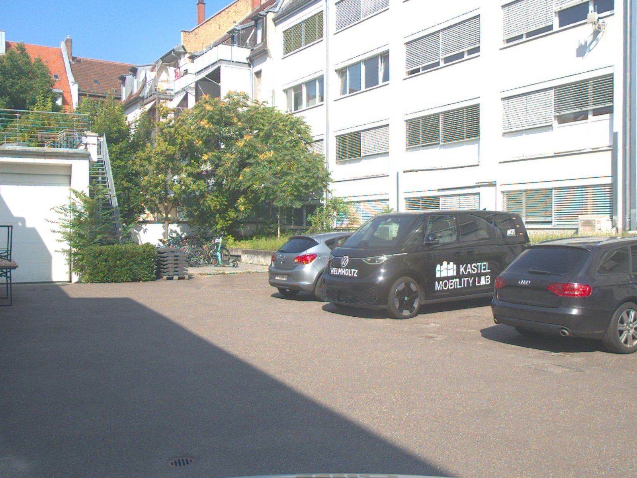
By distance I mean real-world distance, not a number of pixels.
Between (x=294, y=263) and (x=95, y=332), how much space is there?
17.7 feet

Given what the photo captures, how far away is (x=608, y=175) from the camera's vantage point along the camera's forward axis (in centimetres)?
1911

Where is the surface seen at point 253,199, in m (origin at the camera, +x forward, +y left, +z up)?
(29.39, 3.00, 1.71)

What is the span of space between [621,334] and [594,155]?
12653 mm

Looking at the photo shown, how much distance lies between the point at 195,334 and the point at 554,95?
15.6 m

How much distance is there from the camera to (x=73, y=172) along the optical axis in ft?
67.8

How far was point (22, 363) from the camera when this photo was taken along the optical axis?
7.50 metres

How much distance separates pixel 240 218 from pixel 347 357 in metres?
22.0

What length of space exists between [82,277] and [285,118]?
44.7 ft

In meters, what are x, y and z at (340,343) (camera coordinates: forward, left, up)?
(8.98, -0.31, -1.39)

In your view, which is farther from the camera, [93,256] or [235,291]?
[93,256]

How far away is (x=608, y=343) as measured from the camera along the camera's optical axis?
838cm

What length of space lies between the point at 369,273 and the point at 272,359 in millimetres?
4147

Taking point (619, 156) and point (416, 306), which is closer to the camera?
point (416, 306)

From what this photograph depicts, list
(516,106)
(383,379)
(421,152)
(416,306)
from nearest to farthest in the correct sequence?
(383,379) → (416,306) → (516,106) → (421,152)

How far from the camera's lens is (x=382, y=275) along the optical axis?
11.4 meters

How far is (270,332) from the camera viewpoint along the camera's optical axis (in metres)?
9.88

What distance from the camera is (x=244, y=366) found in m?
7.43

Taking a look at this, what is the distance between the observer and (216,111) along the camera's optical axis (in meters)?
28.9

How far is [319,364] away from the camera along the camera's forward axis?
7.54m

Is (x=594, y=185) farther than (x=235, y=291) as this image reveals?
Yes

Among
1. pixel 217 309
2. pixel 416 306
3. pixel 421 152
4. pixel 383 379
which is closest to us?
pixel 383 379

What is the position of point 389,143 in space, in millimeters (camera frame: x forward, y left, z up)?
(27874, -3054, 3952)
